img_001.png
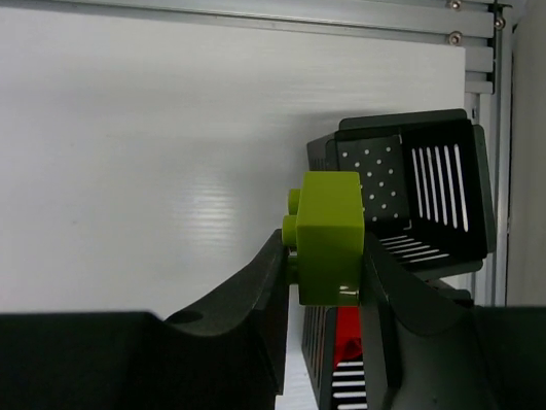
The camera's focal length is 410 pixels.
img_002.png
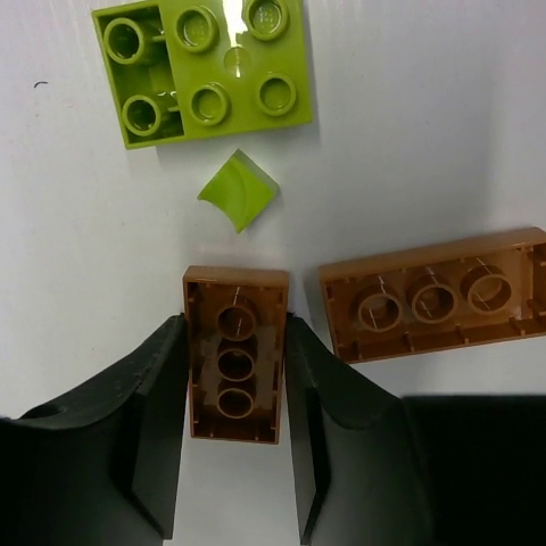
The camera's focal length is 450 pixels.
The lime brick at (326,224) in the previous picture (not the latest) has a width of 1 inch.
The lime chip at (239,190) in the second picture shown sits 5 inches from the camera.
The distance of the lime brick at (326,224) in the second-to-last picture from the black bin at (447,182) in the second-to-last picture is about 6 inches.
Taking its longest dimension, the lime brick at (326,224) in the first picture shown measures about 2 inches.
